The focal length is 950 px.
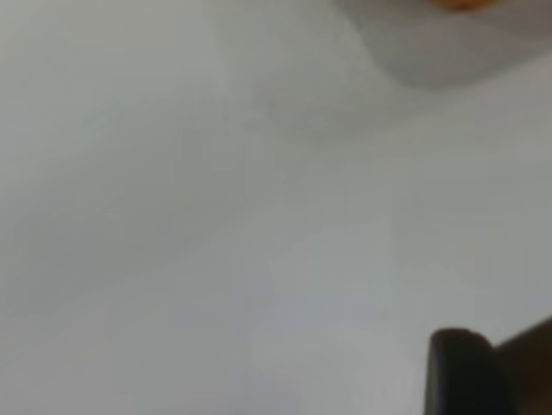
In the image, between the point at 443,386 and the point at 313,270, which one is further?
the point at 313,270

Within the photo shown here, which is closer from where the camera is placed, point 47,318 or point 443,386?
point 443,386

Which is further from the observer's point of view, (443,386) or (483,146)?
(483,146)

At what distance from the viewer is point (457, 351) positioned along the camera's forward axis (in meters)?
0.117

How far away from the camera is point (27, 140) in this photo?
1.505 ft

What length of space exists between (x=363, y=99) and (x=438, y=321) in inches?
4.51

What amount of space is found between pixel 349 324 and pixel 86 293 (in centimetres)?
11.8

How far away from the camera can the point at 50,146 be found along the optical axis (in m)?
0.458

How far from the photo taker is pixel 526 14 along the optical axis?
1.580 feet

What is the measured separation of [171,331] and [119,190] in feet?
0.238

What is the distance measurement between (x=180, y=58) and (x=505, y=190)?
0.559ft

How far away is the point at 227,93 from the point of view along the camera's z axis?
467mm

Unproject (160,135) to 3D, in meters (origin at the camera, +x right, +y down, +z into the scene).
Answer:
(-0.056, -0.035, 0.459)

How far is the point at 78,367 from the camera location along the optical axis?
0.420m

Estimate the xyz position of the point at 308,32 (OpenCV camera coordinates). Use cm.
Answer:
(1.7, -8.8, 47.9)

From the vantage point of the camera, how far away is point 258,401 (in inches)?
16.25

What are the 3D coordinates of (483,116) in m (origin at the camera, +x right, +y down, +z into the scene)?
(0.100, -0.044, 0.461)

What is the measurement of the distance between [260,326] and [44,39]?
0.182m

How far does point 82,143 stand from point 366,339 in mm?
163

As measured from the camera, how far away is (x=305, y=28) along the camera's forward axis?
48.0cm

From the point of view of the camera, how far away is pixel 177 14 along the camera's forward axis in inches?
19.04
